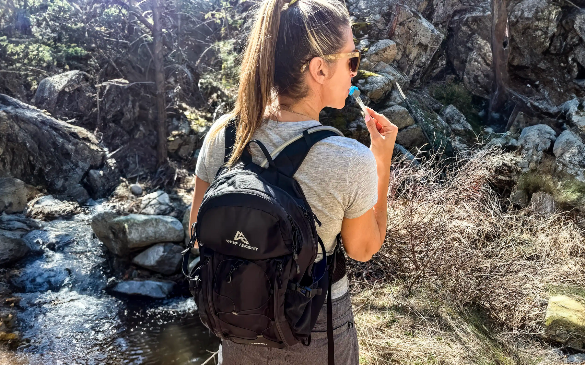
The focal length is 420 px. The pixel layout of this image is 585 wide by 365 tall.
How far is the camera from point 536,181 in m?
6.52

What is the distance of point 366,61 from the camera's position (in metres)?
8.42

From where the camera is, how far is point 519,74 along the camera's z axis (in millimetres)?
10438

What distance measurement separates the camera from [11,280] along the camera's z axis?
603 cm

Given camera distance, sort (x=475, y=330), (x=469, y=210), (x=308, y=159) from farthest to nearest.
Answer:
(x=469, y=210)
(x=475, y=330)
(x=308, y=159)

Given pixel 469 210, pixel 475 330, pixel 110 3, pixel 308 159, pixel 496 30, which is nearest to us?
pixel 308 159

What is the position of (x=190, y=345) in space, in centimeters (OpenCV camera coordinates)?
(-125, 201, 514)

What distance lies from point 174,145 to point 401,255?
7206 mm

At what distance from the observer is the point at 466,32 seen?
35.7 feet

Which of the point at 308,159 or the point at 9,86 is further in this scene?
the point at 9,86

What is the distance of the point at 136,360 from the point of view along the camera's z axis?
15.7 ft

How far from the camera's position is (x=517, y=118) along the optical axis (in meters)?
8.69

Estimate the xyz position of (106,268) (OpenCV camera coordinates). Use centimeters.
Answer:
(-298, 137, 667)

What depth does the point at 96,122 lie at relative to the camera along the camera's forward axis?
33.0 ft

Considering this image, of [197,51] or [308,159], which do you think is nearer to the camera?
[308,159]

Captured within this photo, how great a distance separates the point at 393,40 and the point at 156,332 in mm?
7723

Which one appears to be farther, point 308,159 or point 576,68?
point 576,68

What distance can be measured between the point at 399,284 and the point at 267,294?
319 cm

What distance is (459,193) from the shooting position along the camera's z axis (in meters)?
4.38

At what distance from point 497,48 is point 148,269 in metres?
8.80

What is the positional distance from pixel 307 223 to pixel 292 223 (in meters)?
0.05

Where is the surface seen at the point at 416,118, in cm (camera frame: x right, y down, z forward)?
(233, -122, 792)

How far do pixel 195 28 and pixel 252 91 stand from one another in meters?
11.6
